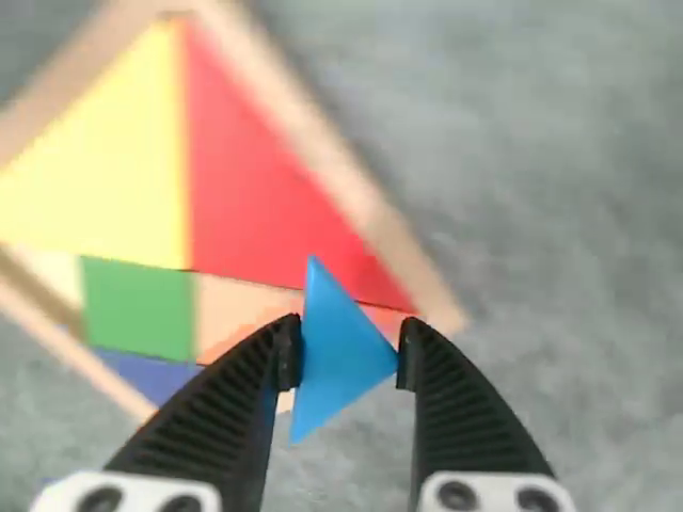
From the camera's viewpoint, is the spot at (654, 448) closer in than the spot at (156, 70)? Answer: No
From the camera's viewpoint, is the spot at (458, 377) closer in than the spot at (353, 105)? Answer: Yes
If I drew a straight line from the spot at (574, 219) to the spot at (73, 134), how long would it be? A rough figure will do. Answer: 14 cm
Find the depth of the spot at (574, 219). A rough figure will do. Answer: 14 cm
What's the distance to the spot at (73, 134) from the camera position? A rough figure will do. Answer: 13 cm
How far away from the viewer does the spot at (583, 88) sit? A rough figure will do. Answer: 12 cm
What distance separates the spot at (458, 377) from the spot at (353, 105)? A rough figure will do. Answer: 7 cm
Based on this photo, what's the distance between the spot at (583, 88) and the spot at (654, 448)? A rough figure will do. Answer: 14 cm
